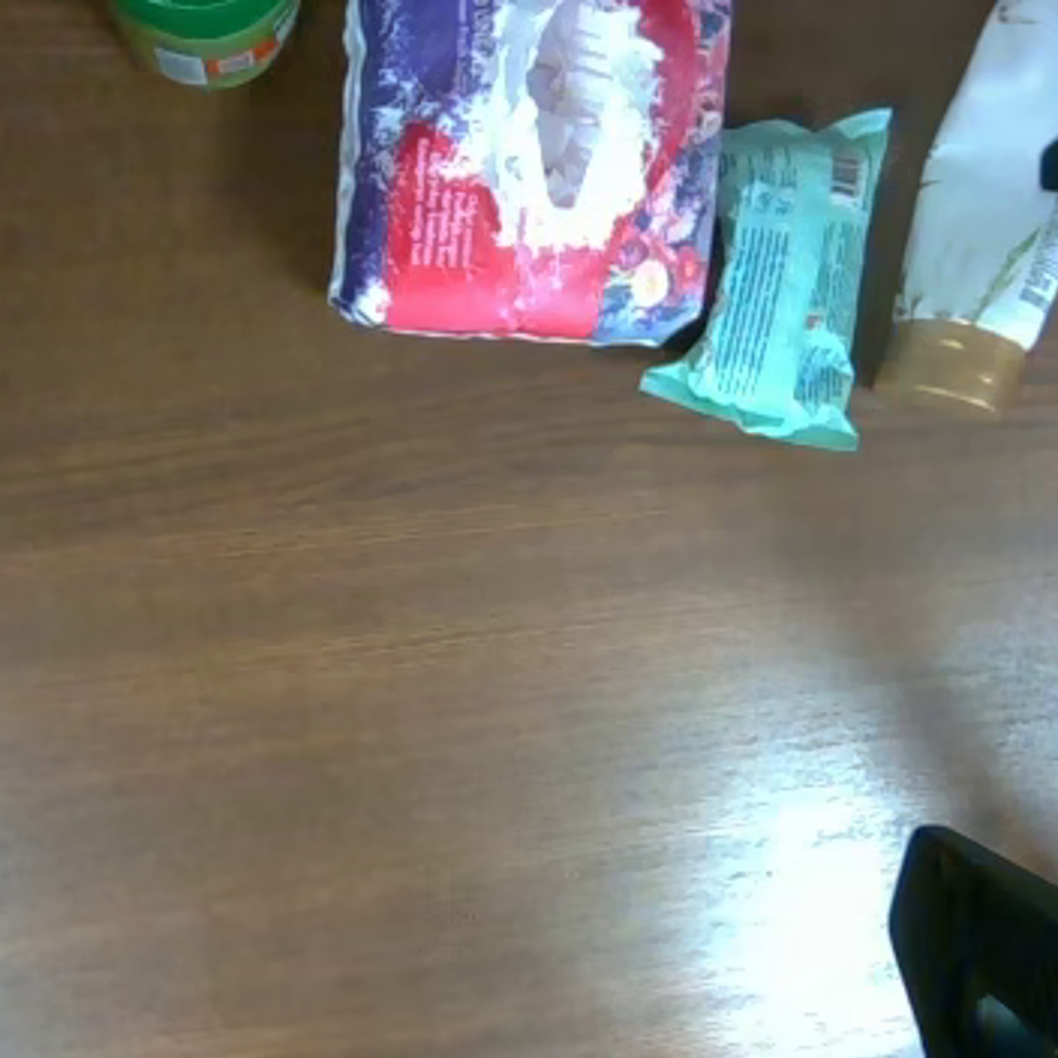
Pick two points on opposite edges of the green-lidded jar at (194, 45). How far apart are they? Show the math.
Physical size ≈ 5.0 cm
Endpoints: (130, 45), (284, 45)
Size in the image = 284 - 130 = 154 px
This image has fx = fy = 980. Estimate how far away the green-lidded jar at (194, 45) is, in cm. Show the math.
Distance = focal length * physical size / size in the image = 980 * 5.0 / 154 = 31.8 cm
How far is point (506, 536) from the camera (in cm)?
39.8
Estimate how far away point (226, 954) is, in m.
0.414
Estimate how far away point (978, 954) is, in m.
0.081
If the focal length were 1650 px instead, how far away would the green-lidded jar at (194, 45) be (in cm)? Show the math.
Distance = focal length * physical size / size in the image = 1650 * 5.0 / 154 = 53.6 cm
